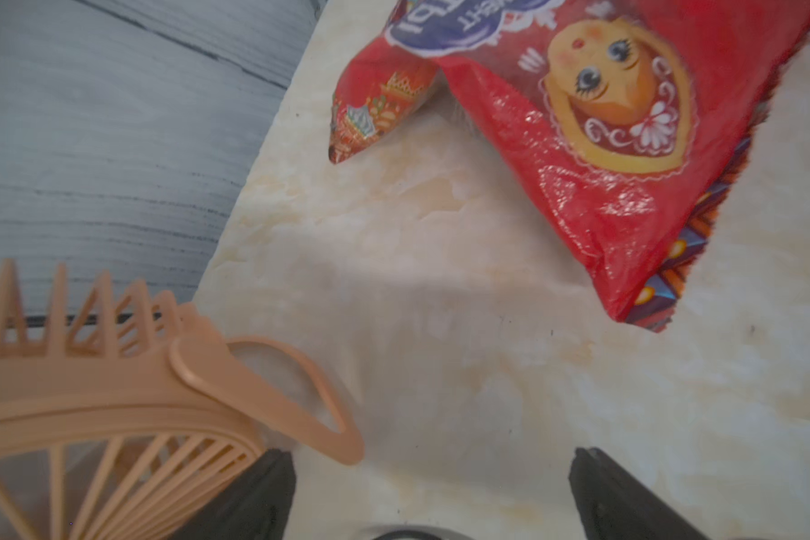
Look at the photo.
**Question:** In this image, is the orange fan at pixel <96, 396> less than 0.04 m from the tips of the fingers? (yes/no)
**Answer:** no

